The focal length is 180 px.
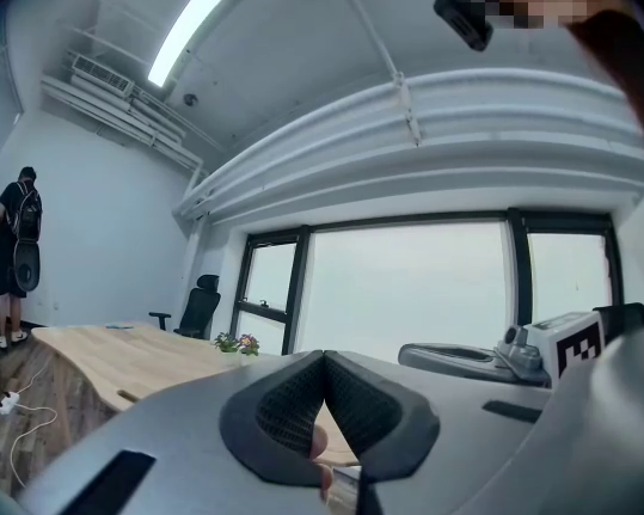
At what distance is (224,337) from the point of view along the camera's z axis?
0.70m

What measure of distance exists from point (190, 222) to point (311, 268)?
2.19 metres

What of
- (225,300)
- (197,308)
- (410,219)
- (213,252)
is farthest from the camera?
(213,252)

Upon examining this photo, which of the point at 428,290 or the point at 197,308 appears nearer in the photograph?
the point at 428,290

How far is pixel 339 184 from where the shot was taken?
1.32 m

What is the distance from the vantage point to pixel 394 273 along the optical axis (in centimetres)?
130.2

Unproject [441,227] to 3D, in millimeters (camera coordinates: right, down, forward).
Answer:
(880, -227, 1191)

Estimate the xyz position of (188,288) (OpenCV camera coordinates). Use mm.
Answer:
(-1759, 395, 2024)

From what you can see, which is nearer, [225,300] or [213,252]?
[225,300]

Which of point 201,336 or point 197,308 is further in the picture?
point 197,308

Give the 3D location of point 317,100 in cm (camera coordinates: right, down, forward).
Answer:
(-4.6, -173.6, 165.2)

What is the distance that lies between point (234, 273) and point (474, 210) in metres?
2.40

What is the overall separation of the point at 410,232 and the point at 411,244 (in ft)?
0.32

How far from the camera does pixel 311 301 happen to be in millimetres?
1604

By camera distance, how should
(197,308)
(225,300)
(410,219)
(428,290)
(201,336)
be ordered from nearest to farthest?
(428,290) → (410,219) → (201,336) → (197,308) → (225,300)

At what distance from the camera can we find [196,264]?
219.3 cm

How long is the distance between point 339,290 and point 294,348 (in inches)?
26.27

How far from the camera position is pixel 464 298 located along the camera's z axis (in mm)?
1007

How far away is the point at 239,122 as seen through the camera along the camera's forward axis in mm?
2040

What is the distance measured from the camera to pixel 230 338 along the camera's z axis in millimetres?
713

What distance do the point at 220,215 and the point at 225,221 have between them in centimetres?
19.4

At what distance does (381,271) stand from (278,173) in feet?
3.55

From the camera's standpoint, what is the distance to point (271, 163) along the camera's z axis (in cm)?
125.3
